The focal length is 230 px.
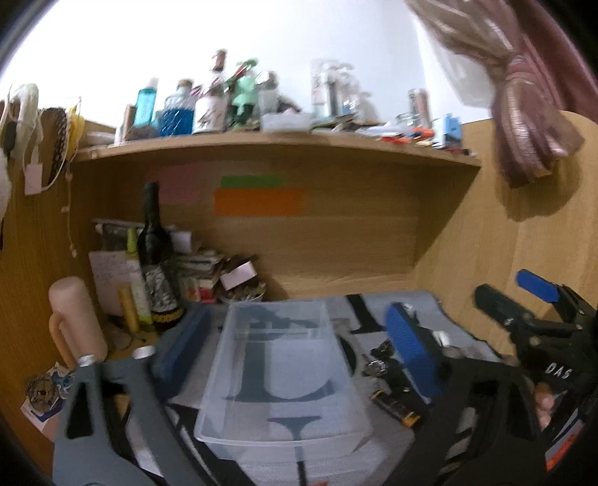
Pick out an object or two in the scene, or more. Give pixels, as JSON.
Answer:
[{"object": "empty clear bin", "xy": [283, 369]}]

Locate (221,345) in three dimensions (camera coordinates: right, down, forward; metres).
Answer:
(-0.101, 0.135, 0.263)

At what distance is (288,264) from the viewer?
0.552 m

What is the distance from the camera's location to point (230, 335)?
323 mm

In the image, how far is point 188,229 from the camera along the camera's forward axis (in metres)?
0.500

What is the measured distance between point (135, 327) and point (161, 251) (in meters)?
0.196

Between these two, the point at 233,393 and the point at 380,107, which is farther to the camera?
the point at 380,107

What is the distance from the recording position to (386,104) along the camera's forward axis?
19.65 inches

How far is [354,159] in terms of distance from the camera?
0.451m

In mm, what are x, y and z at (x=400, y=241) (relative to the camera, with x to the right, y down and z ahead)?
(270, 0, 573)

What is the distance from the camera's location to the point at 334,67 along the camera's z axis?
407 mm

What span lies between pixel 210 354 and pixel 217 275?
6.94 inches

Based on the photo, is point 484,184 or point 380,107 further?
point 380,107

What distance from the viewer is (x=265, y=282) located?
554mm

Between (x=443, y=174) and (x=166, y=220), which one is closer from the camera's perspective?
(x=443, y=174)

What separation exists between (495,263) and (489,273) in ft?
0.078

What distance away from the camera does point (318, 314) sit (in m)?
0.387

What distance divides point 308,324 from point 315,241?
0.217m
